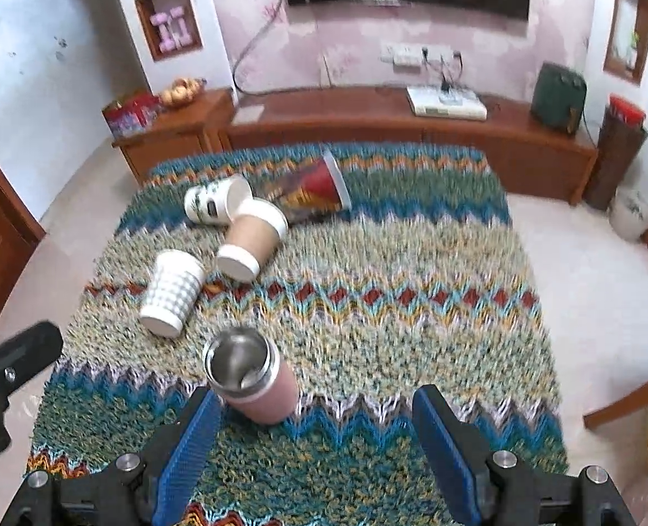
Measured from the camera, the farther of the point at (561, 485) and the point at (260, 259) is the point at (260, 259).
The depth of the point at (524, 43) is 118.4 cm.
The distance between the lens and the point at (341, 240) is 45.1 cm.
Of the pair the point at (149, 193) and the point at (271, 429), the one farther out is the point at (149, 193).
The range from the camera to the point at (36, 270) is 149.3 cm.
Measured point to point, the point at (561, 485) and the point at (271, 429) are 29.0 cm apart.
